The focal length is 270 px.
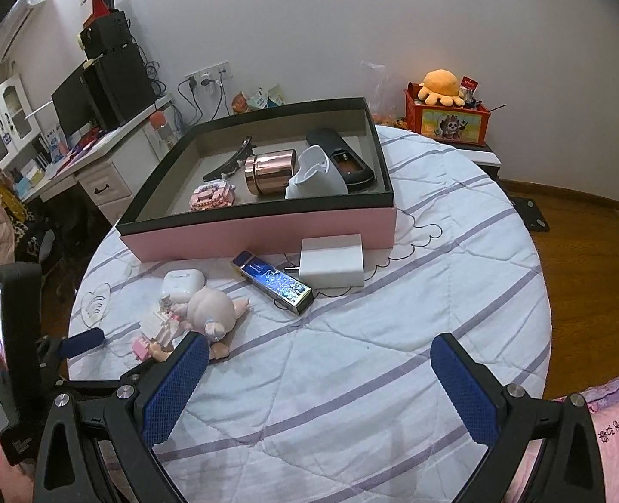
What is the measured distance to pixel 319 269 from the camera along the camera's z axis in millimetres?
200

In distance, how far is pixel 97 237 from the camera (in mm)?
1446

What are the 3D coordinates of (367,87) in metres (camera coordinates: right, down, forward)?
(0.234, -0.686, 0.941)

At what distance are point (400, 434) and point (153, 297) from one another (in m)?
0.247

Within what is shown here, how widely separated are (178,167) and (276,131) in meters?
0.157

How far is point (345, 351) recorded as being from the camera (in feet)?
0.564

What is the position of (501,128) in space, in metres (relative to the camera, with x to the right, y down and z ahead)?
(0.938, -0.623, 0.952)

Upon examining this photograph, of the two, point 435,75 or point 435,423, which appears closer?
point 435,423

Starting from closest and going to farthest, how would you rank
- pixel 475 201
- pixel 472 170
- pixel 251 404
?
pixel 251 404, pixel 475 201, pixel 472 170

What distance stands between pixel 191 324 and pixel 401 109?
3.929 feet

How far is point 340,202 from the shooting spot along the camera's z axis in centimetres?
19.5

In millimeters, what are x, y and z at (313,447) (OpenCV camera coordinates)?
(2, 121, 131)

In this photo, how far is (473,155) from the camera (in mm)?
823

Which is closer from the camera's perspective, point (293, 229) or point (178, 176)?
point (293, 229)

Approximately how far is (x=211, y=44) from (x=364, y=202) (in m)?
1.235

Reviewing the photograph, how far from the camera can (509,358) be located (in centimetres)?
13.8

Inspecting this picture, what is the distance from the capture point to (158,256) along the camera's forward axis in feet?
0.853

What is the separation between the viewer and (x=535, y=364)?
0.423 ft

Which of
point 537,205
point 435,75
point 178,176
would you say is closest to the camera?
point 178,176

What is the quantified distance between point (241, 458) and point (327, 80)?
4.024 feet

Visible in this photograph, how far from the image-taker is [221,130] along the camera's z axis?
0.378 m

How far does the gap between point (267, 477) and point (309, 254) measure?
0.168 meters

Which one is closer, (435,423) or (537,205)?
(435,423)
